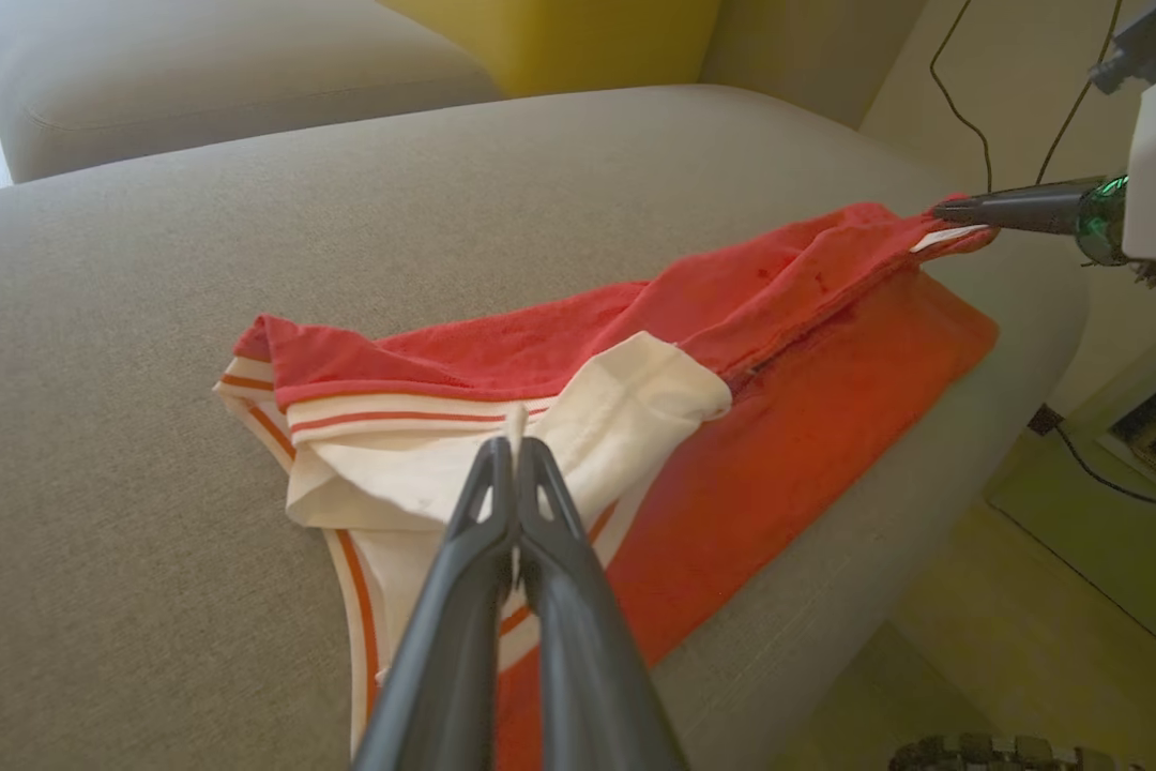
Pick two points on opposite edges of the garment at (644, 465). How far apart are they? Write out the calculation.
Actual size ≈ 16.4 cm
Edge pixels: (598, 289), (688, 632)
Size in the image = √((688 − 598)² + (632 − 289)²) = 355 px
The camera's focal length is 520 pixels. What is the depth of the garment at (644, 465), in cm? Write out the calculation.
Distance from the camera = focal length × actual size / size in the image = 520 × 16.4 / 355 = 24.0 cm
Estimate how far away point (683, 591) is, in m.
0.197
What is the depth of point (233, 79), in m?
0.547
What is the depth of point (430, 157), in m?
0.372
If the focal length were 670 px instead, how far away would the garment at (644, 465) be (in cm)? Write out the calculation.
Distance from the camera = focal length × actual size / size in the image = 670 × 16.4 / 355 = 31.0 cm
